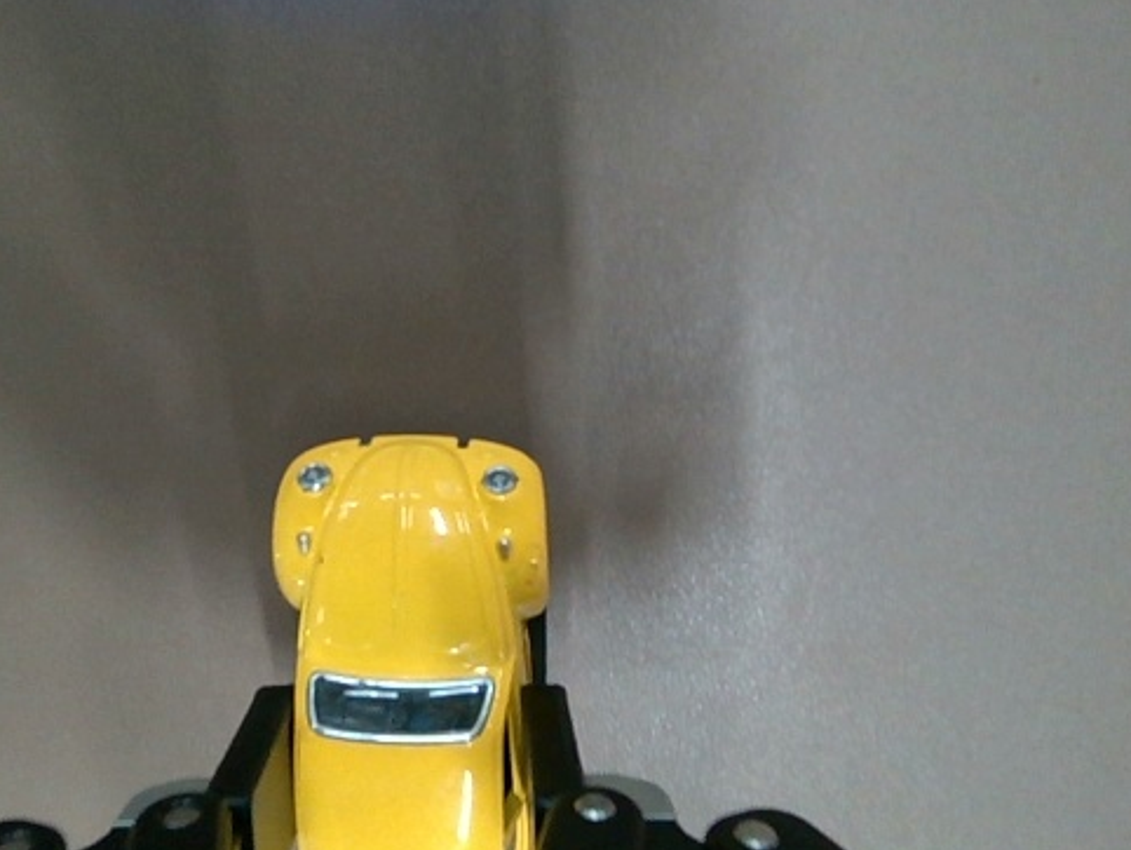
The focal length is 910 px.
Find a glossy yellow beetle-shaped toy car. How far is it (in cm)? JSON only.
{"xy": [404, 712], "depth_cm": 13.2}
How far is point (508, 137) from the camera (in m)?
0.151
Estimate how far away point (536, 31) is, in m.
0.147
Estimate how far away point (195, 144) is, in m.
0.155
